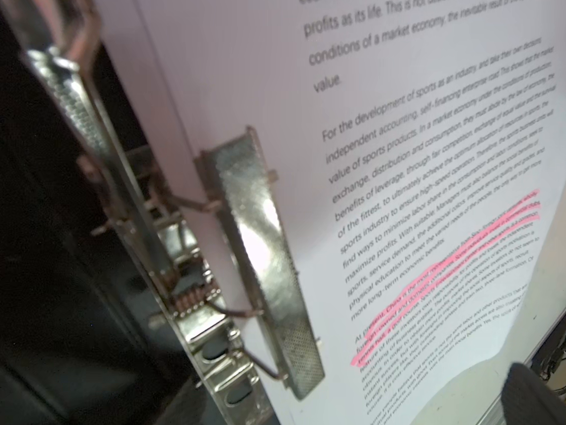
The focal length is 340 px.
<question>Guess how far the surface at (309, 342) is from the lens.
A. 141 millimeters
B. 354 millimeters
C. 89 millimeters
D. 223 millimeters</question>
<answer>C</answer>
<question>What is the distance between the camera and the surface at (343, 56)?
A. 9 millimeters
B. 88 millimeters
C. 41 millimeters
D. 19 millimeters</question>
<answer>B</answer>
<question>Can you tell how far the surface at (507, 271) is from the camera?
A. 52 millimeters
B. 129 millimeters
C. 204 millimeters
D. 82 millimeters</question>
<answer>C</answer>
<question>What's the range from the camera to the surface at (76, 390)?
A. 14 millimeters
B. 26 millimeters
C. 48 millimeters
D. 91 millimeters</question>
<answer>D</answer>
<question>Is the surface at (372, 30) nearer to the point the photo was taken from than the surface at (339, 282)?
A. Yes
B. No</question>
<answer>A</answer>
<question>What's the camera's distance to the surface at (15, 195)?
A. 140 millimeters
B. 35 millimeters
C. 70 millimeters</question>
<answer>C</answer>
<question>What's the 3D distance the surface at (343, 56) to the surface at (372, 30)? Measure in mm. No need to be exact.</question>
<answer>12 millimeters</answer>
